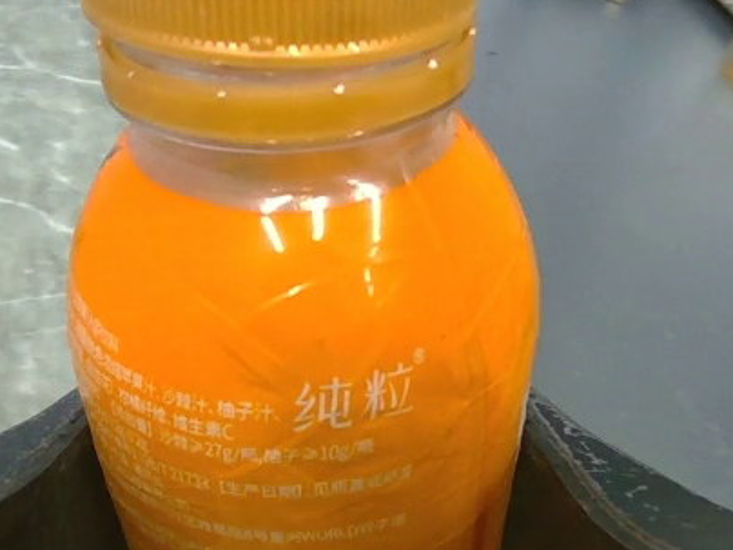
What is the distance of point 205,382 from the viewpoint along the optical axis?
0.08 m

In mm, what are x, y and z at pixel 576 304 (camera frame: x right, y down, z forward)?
(135, 19, 507)

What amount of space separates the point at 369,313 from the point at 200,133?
2.4 centimetres

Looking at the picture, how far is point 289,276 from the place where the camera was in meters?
0.08

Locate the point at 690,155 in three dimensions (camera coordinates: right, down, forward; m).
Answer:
(0.260, -0.096, 0.632)

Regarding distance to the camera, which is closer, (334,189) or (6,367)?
(334,189)

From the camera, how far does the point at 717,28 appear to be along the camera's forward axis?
77.2 cm

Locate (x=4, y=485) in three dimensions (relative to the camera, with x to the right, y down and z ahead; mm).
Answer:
(-40, 23, 84)

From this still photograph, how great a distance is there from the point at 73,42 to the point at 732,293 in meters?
0.51

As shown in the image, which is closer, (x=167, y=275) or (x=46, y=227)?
(x=167, y=275)

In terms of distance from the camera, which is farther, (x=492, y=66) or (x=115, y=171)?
(x=492, y=66)

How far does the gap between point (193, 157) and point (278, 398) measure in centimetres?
2.6

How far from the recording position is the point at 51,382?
1.334 feet

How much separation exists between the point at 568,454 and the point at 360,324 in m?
0.04

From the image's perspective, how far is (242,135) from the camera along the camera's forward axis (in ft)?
0.24

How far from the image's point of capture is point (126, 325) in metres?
0.08

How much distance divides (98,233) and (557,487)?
60mm

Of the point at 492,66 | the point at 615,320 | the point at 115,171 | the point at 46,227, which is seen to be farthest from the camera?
the point at 492,66

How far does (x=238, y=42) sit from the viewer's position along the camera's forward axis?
6.7 centimetres

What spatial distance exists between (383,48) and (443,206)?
0.02 metres

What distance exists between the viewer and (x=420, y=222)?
0.08m

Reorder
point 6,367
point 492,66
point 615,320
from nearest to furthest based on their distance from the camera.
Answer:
point 6,367, point 615,320, point 492,66

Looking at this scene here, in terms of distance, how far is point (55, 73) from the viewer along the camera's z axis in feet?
1.82
